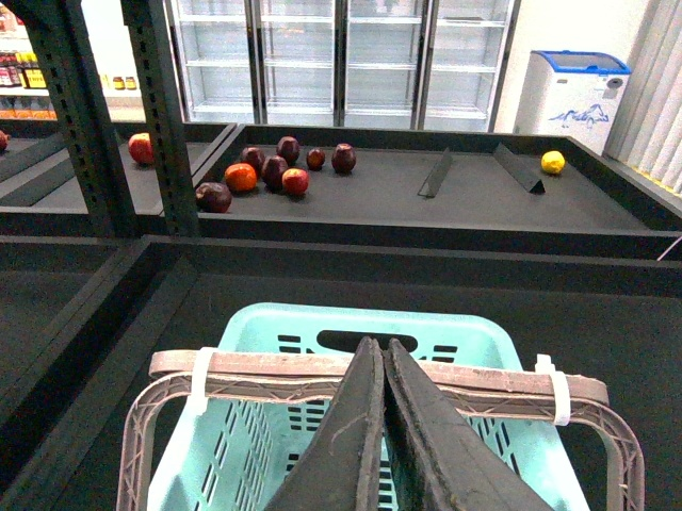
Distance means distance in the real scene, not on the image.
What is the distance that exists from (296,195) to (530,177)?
2.355 ft

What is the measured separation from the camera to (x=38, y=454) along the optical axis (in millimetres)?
497

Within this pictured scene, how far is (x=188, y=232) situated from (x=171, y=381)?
642 mm

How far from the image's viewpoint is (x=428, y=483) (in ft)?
0.20

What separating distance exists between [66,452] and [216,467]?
0.28 metres

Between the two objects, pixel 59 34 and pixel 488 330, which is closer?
pixel 488 330

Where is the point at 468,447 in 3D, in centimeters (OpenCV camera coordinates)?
(2.0, 2.9, 6.5)

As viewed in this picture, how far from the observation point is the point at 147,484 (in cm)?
24.6

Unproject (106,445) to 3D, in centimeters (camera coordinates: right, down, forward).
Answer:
(-29.1, 22.9, 52.3)

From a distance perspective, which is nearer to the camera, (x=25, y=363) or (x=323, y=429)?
(x=323, y=429)

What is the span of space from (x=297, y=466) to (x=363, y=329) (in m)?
0.39

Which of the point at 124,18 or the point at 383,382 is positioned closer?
the point at 383,382

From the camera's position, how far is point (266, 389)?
0.24 metres

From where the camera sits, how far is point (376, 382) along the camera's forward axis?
0.08 meters

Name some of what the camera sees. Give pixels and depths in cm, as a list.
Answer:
- handle [268,367]: 24.1 cm
- basket [321,325]: 45.1 cm

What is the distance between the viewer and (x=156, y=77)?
2.159ft

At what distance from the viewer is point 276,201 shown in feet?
3.89

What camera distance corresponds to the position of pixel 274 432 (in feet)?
1.62
